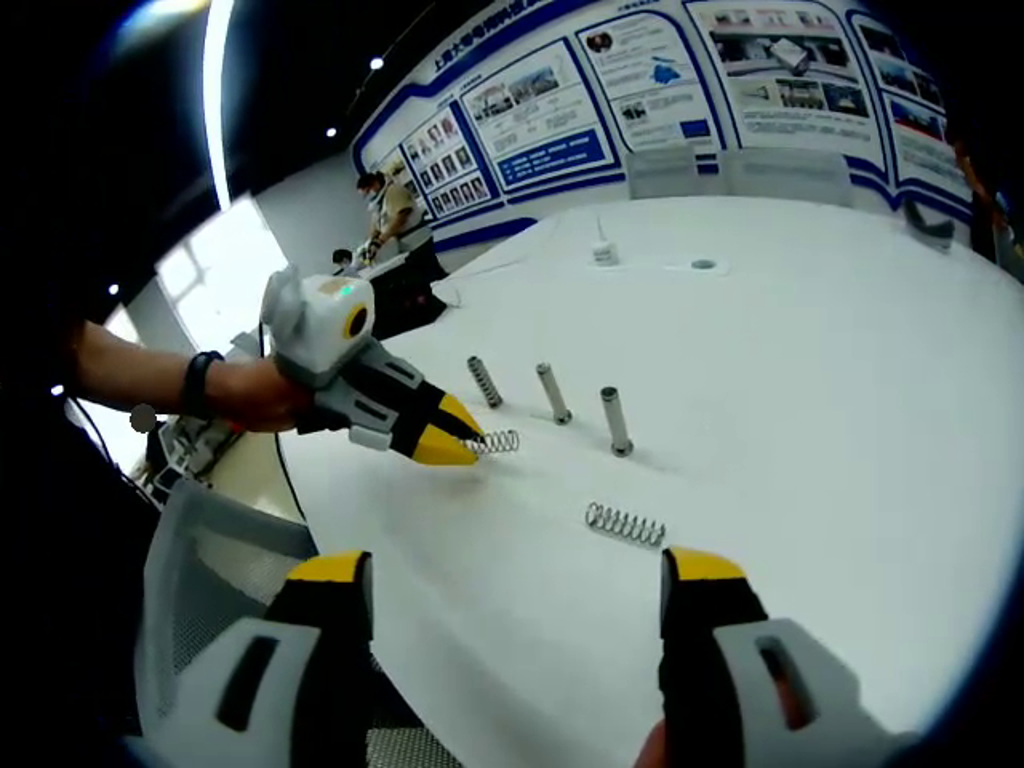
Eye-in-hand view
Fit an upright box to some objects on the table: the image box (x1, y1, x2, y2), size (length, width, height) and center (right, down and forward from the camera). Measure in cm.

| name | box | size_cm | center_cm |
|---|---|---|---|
| metal pin | [600, 387, 634, 458] | [1.3, 0.9, 5.6] | [7.3, 2.8, 22.4] |

